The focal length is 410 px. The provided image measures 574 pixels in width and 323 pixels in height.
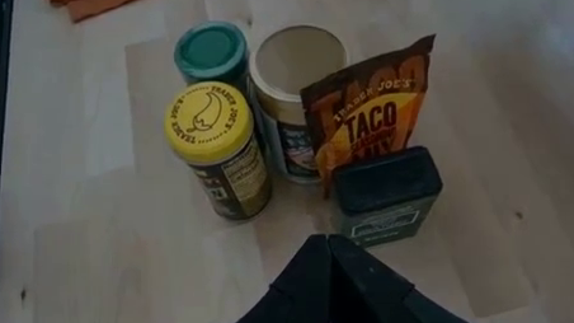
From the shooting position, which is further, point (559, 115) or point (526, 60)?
point (526, 60)

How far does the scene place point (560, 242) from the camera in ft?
0.937

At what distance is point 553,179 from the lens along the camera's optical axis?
307 millimetres

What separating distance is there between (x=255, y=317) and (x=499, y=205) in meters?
0.291

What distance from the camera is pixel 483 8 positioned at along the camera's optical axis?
1.287ft

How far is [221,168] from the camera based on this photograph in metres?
0.240

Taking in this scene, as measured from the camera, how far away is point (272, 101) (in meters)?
0.233

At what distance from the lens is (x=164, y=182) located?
13.32 inches

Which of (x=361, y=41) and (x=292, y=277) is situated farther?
(x=361, y=41)

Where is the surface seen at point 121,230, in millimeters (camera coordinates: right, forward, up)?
(-131, 321, -55)

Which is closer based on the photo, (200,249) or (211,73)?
(211,73)

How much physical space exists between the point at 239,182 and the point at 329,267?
18.4 cm

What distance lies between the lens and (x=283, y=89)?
0.755 feet

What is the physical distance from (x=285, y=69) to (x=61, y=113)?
0.253 meters

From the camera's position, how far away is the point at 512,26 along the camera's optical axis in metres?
0.379

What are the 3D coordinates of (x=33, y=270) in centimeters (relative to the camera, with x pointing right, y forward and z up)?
(-19.7, 31.3, -8.4)

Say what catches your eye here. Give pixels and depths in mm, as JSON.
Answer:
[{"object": "dark tin", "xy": [389, 192], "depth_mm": 228}, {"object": "tan-lidded jar", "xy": [296, 65], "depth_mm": 239}, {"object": "taco packet", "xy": [368, 111], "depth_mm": 247}, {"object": "yellow-lidded jar", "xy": [207, 122], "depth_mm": 227}]

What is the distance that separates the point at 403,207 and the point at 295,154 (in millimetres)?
80
